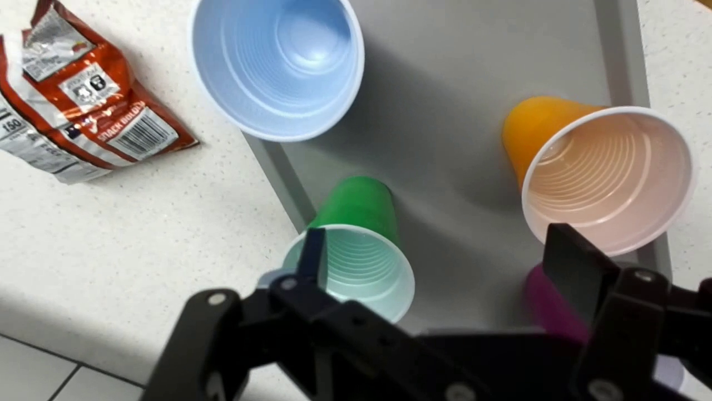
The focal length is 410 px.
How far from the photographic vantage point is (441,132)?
337mm

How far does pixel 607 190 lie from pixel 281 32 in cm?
25.8

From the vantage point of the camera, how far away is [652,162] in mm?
247

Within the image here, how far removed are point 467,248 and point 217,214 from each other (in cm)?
24.0

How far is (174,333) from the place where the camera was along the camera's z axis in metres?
0.096

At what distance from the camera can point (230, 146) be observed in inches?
14.20

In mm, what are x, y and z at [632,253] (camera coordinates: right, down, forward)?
(248, 48, 371)

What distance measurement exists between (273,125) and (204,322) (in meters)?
0.163

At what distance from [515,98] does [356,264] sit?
18.0cm

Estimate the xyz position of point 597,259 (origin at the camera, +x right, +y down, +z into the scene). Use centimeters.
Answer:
(7.5, 1.9, 12.9)

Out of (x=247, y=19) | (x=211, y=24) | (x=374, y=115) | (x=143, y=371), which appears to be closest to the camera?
(x=211, y=24)

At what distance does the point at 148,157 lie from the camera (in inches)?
14.63

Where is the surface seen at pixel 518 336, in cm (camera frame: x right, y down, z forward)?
(3.8, 3.2, 9.8)

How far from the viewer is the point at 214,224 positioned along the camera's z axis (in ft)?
1.305

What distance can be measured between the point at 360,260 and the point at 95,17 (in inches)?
11.19

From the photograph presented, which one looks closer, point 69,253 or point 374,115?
point 374,115

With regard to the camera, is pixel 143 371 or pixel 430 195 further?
pixel 143 371

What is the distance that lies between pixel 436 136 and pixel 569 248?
0.208 metres

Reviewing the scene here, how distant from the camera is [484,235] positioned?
0.377 metres

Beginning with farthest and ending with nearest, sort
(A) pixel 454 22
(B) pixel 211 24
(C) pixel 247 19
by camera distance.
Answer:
(A) pixel 454 22 > (C) pixel 247 19 > (B) pixel 211 24

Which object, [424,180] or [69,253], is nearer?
[424,180]

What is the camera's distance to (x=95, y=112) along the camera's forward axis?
0.305 metres

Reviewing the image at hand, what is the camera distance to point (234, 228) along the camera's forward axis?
0.398 m
